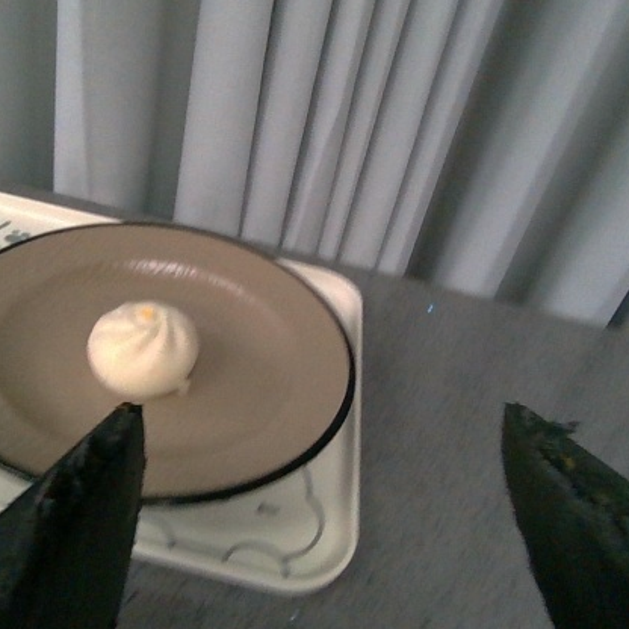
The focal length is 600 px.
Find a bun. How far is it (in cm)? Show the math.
Pixel: (144, 347)
Endpoints: (90, 335), (194, 367)
Apparent size = √((194 − 90)² + (367 − 335)²) = 109 px
True size ≈ 5.7 cm
Depth = focal length × true size / apparent size = 600 × 5.7 / 109 = 31.4 cm
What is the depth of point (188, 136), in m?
0.489
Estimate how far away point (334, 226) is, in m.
0.515
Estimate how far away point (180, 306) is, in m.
0.398
